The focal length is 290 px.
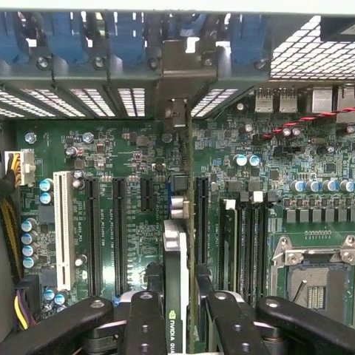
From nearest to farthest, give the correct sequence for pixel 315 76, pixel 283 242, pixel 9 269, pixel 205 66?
pixel 205 66 → pixel 315 76 → pixel 9 269 → pixel 283 242

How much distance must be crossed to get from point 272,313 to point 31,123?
0.199 m

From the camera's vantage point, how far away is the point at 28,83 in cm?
11.0

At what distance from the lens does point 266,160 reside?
0.230 m

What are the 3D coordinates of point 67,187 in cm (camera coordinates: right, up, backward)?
(-7.8, -0.7, -20.4)

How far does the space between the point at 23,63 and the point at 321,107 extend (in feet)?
0.602

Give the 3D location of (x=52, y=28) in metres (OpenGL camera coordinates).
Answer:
(-0.040, 0.048, -0.091)

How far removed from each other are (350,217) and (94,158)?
0.673 ft

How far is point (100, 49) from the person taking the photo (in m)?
0.106

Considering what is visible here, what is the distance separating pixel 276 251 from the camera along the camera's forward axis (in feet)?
0.767

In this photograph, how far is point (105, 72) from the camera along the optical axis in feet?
0.357

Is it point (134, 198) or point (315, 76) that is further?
point (134, 198)

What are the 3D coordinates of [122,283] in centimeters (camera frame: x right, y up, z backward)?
(-4.3, -8.2, -22.1)

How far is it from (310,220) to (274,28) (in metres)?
0.163

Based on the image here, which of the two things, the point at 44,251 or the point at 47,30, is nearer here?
the point at 47,30

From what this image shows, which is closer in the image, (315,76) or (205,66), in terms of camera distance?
(205,66)

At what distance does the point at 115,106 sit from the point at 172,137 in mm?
63

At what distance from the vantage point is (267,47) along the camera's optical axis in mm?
113

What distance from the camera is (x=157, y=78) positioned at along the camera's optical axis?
11.3 centimetres

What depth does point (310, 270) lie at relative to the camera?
0.774 feet

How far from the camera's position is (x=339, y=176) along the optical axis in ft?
0.776

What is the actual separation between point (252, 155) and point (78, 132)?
0.431ft

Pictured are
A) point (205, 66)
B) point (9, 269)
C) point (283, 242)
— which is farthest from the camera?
point (283, 242)
